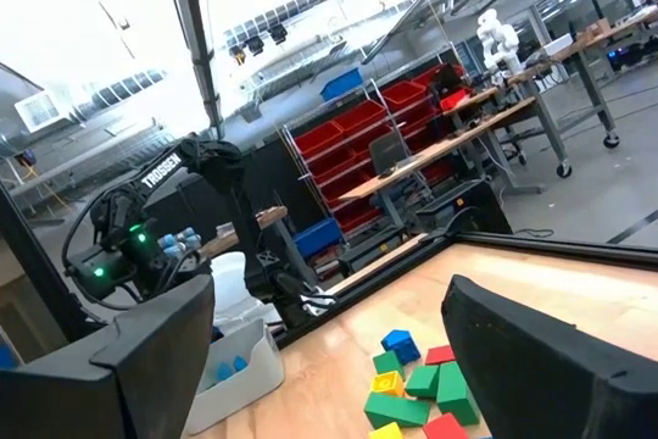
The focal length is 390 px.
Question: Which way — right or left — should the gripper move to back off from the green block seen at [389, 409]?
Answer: left

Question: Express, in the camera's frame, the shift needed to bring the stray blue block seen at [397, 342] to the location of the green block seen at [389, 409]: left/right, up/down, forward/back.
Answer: left 31 millimetres / down 46 millimetres / back 85 millimetres

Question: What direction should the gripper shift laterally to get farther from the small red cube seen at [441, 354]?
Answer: left

